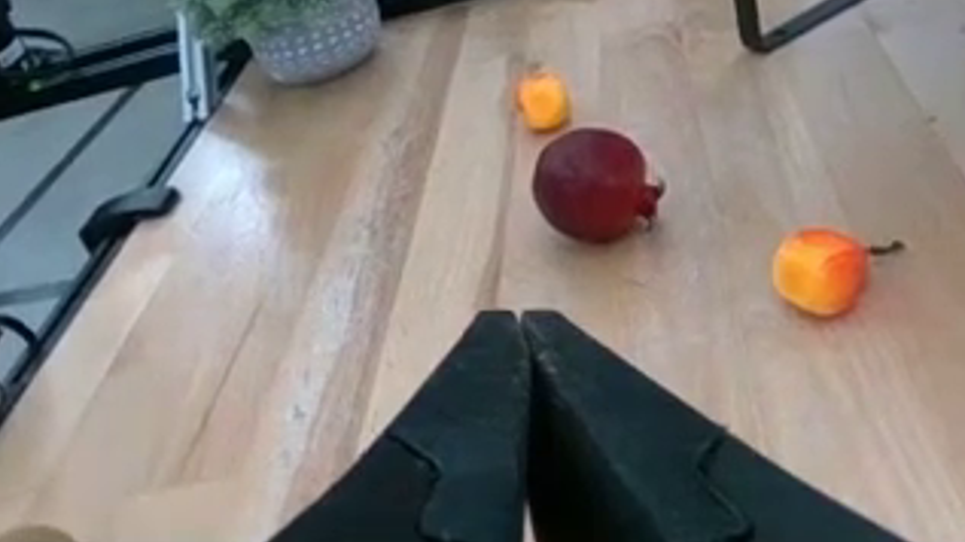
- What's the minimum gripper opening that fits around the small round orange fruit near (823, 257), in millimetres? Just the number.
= 30
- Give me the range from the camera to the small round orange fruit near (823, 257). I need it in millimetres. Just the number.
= 332
